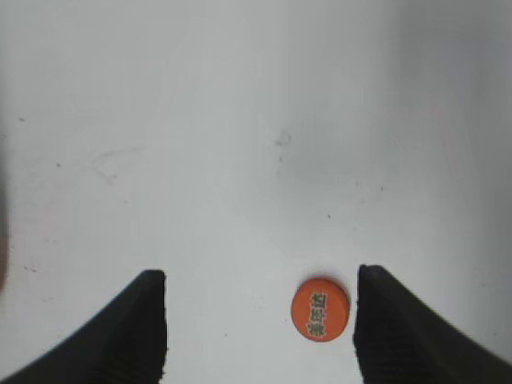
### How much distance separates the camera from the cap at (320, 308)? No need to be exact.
235 mm

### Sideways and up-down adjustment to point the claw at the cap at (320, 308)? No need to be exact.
right: 32 mm, down: 73 mm

